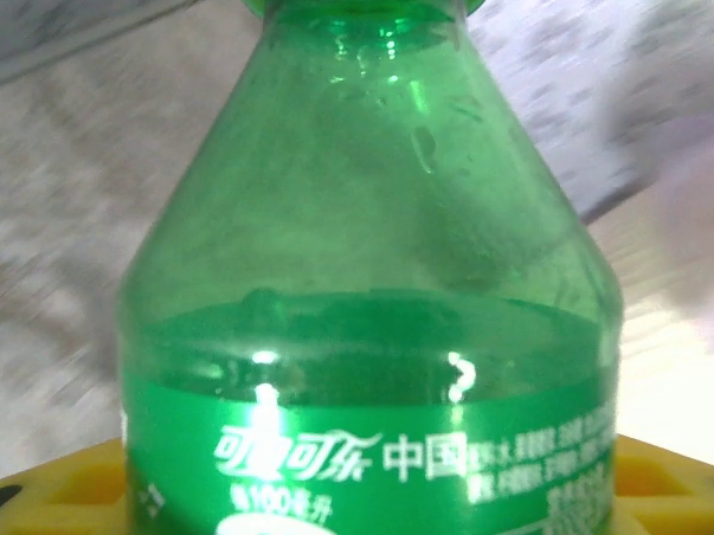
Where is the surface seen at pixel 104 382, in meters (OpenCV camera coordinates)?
(-0.143, 0.065, 0.261)

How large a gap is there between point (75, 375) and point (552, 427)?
0.27 metres

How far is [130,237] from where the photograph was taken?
0.30 meters

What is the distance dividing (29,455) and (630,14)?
51.7 centimetres

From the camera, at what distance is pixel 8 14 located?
33.5 cm

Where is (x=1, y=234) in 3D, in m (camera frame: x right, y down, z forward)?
(-0.206, -0.019, 0.266)

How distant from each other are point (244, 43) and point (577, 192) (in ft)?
1.24

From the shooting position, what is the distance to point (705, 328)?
0.24m

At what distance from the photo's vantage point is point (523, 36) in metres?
0.42

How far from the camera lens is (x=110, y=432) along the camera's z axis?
25.2 centimetres

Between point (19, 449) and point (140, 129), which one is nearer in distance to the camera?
point (19, 449)

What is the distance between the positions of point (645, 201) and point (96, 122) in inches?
15.11

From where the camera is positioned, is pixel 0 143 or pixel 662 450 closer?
pixel 662 450

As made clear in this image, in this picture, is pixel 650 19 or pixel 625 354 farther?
pixel 650 19

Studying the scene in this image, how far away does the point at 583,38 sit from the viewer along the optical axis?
40.4 centimetres

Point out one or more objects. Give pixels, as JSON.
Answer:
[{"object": "green bottle", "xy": [364, 335]}]

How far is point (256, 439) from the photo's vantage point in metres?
0.05

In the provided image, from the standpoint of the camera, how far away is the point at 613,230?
321 millimetres
